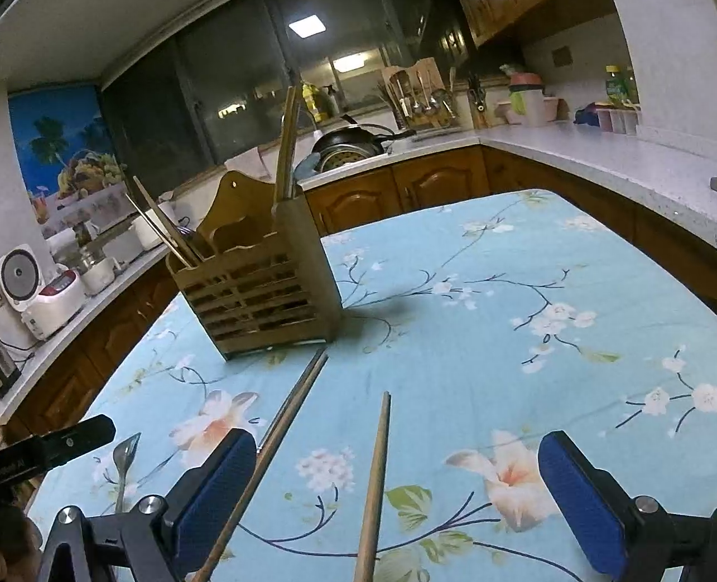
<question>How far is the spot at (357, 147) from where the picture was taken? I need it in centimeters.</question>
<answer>131.7</answer>
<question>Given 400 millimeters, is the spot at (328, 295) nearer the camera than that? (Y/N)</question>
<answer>Y</answer>
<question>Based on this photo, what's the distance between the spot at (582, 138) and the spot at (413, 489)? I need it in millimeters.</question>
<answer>914</answer>
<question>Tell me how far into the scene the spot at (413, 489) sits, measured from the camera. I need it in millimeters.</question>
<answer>164</answer>
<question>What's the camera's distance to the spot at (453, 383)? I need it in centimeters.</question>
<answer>22.4</answer>
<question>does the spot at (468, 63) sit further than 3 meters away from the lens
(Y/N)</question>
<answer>N</answer>
